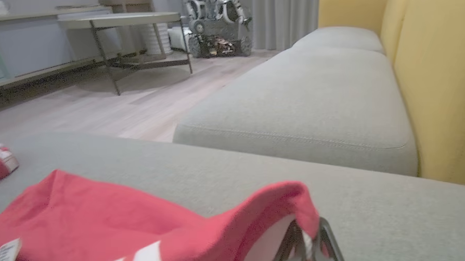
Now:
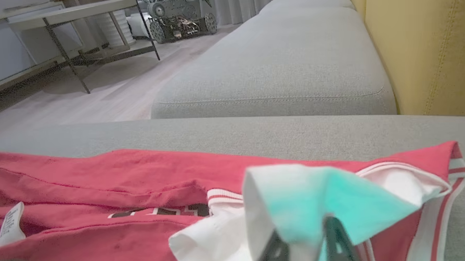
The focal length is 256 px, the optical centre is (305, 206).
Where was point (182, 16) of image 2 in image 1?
[220, 36]
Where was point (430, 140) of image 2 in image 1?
[456, 220]
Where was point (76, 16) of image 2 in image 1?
[121, 24]
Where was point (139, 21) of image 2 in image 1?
[179, 34]
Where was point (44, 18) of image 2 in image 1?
[91, 21]
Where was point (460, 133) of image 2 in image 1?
out of view
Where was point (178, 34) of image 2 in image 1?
[214, 52]
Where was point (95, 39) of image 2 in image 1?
[135, 45]
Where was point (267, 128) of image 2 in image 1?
[287, 177]
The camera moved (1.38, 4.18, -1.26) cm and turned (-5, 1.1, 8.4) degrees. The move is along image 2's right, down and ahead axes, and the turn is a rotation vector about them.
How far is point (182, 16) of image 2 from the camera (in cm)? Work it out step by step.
In image 1: (220, 36)
Lens distortion: too large to triangulate
Depth ≈ 265.4 cm
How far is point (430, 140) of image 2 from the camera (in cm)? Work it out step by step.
In image 1: (456, 220)
Lens distortion: small
Corrected for the turn = (456, 220) rotated by (5, -1.1, -8.4) degrees = (449, 176)
Disparity in y = 176 − 140 = 36 px
Pixels from centre = 176 − 206 = -30 px
Depth = (focal length × move down − pixels from centre × move ahead) ÷ disparity = (256 × 4.18 − (-30) × (-1.26)) ÷ 36 = (1070.08 − 37.8) ÷ 36 = 1032.28 ÷ 36 = 28.7 cm
